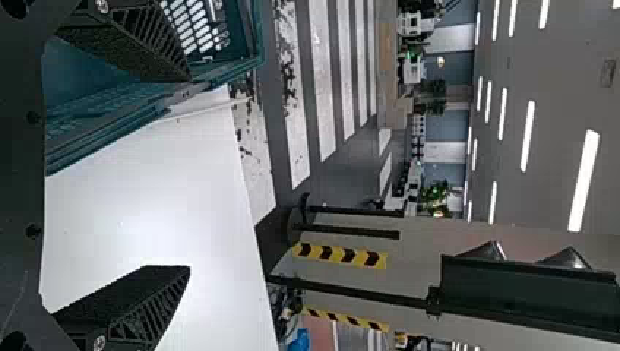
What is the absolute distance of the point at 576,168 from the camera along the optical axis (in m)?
3.627

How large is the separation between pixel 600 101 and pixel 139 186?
14.138ft

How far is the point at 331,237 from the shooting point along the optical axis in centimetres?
279.5

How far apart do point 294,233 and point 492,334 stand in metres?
1.655

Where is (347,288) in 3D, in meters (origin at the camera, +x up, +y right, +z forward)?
(-0.633, 0.204, 1.743)

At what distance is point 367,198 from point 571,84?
10.844 ft

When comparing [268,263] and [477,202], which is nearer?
[268,263]

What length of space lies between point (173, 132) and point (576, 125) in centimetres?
464.9

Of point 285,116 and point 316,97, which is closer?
point 285,116

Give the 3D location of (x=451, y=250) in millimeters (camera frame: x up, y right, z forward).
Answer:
(-607, 1113, 2493)

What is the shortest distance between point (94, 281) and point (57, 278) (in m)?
0.042

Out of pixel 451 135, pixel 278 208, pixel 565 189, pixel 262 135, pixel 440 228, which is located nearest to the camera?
pixel 262 135

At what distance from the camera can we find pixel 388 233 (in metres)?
2.389

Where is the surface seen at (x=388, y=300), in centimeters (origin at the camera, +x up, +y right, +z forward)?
(-65.9, 40.6, 164.3)

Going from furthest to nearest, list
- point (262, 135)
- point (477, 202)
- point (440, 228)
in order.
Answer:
point (477, 202)
point (440, 228)
point (262, 135)

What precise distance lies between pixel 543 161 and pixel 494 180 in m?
3.466

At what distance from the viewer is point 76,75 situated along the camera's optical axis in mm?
337

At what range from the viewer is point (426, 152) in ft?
48.445

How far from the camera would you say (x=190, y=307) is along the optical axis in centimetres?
51.9

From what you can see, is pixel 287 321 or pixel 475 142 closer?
pixel 287 321

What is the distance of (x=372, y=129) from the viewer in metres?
5.948

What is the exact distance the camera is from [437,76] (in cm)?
1370.7

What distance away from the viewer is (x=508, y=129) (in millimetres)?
6960
